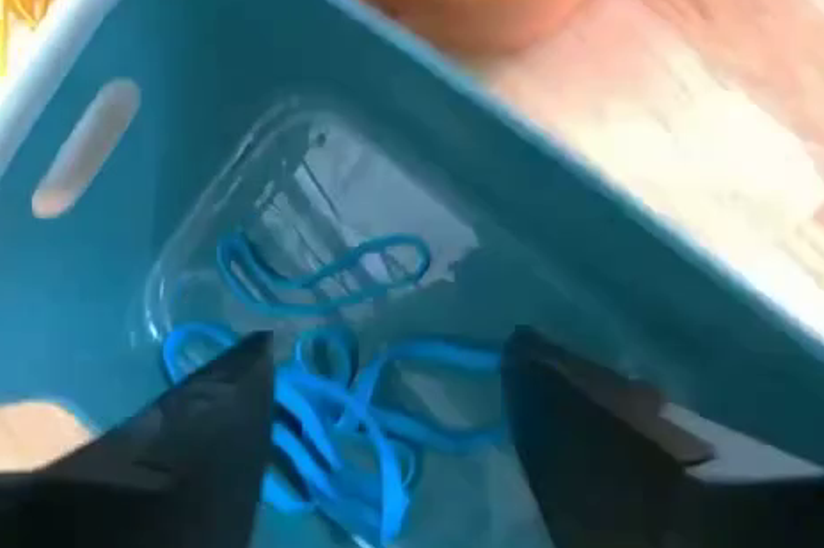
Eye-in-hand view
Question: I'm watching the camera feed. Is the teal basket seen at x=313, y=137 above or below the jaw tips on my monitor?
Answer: above

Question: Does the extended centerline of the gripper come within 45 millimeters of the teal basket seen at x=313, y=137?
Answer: yes

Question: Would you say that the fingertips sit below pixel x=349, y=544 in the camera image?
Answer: no

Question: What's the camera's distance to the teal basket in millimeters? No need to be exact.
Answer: about 207 millimeters

